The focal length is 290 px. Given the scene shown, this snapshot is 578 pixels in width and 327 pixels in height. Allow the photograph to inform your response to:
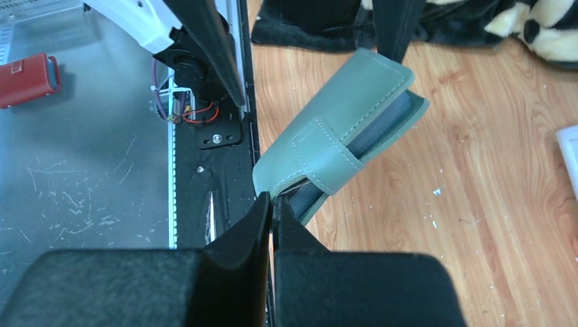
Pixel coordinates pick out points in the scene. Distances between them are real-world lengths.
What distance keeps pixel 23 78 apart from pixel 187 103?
0.986 ft

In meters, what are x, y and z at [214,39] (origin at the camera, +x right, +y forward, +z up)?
(-0.032, 0.129, 0.054)

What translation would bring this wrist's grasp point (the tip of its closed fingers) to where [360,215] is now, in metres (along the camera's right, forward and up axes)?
(0.102, 0.228, -0.050)

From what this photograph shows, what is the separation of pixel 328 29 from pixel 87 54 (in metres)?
0.439

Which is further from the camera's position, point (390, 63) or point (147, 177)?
point (147, 177)

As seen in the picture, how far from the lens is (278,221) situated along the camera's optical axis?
0.103m

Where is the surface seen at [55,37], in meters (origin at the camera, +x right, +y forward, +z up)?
(-0.446, 0.560, 0.241)

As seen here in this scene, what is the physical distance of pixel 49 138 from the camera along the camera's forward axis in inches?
19.30

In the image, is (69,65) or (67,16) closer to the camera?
(69,65)

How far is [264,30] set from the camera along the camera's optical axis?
0.474 m

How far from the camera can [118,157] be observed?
0.457 m

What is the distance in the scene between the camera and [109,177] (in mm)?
449

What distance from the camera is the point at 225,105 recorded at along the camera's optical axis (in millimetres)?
447

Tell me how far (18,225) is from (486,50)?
0.749m

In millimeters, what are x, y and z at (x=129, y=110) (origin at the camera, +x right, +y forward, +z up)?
(-258, 480, 84)

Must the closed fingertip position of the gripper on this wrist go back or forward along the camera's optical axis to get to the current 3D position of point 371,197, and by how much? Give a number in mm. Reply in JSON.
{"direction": "forward", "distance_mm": 232}

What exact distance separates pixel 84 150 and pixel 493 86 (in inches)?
24.54

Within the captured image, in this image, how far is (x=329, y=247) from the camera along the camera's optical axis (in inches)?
14.64

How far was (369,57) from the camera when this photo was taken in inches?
5.71

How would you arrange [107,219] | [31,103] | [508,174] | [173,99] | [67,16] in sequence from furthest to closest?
[67,16]
[31,103]
[173,99]
[107,219]
[508,174]

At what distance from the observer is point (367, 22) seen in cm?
40.8

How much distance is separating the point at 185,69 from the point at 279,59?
17.2cm

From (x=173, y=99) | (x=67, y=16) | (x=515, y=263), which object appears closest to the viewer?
(x=515, y=263)

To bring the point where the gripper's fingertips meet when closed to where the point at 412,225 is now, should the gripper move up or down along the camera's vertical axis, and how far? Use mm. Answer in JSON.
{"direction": "down", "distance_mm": 59}

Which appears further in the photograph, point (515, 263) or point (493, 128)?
point (493, 128)

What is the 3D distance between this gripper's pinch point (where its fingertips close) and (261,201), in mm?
24

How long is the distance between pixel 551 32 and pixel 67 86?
28.87 inches
